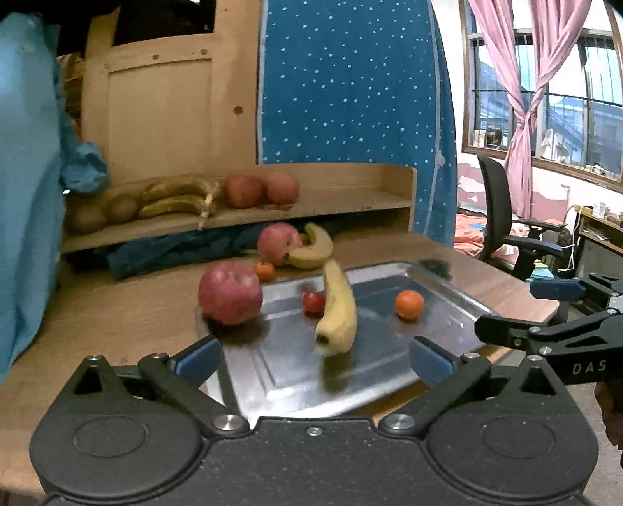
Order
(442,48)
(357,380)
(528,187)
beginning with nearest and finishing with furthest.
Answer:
(357,380), (442,48), (528,187)

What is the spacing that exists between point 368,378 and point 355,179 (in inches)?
19.58

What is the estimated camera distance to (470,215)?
2148 mm

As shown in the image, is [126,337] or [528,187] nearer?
[126,337]

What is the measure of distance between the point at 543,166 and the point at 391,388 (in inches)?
105.22

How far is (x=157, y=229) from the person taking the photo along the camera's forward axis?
39.8 centimetres

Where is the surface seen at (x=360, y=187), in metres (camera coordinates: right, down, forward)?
(0.108, -0.185, 0.640)

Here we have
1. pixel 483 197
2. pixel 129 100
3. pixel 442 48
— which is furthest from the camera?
pixel 483 197

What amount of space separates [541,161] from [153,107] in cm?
271.8

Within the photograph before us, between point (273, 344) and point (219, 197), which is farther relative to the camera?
point (219, 197)

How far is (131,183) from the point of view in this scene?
435 mm

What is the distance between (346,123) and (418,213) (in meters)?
0.292

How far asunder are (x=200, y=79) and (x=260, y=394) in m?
0.528

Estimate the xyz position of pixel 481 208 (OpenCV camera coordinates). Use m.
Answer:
(1.531, -0.545, 2.311)

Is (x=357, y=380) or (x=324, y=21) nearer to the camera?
(x=357, y=380)

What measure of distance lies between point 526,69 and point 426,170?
251.9 cm

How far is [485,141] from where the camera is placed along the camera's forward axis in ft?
7.770

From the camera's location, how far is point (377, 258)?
471 mm

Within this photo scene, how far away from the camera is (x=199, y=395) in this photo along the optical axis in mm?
71

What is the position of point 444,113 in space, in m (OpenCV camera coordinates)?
(0.327, -0.384, 0.598)

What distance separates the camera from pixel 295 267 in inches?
16.81

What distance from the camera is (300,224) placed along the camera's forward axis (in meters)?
0.519

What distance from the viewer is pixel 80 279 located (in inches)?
14.56
